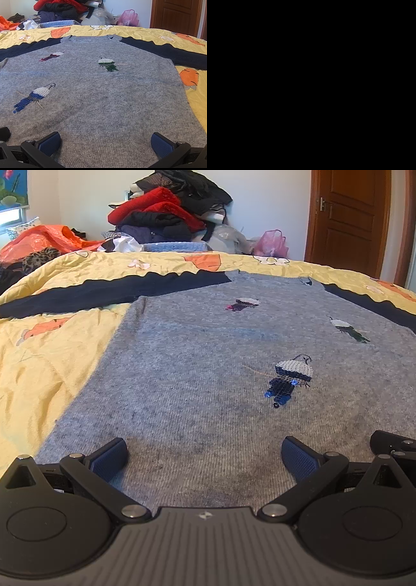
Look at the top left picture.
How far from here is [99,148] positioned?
14.3cm

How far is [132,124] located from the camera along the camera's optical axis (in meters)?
0.171

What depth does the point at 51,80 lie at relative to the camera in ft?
0.858

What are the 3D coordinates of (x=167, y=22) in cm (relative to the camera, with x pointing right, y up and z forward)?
(100.4, 102.0, 195.2)

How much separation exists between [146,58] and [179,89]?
0.133 meters

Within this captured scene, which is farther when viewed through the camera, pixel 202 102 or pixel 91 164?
pixel 202 102

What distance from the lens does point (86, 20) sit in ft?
5.468

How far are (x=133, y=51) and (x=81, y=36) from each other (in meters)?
0.223

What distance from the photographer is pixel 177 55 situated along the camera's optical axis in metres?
0.371

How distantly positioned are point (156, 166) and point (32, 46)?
1.694 ft

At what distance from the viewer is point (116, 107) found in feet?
0.647

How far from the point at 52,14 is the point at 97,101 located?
1598 millimetres

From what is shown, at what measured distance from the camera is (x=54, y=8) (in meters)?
1.424

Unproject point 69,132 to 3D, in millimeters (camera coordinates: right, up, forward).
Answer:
(-42, -58, 161)

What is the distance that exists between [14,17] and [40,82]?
8.612ft

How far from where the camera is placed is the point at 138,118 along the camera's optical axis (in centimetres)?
17.8

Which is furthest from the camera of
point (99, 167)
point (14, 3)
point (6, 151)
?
point (14, 3)

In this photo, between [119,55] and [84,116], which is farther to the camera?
[119,55]

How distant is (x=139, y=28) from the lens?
63.6 centimetres

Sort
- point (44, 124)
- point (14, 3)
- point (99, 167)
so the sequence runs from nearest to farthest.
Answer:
point (99, 167), point (44, 124), point (14, 3)

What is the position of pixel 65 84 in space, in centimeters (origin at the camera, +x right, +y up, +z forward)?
(-6.8, 0.0, 24.8)

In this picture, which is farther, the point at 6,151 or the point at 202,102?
the point at 202,102

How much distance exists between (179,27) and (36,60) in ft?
7.625
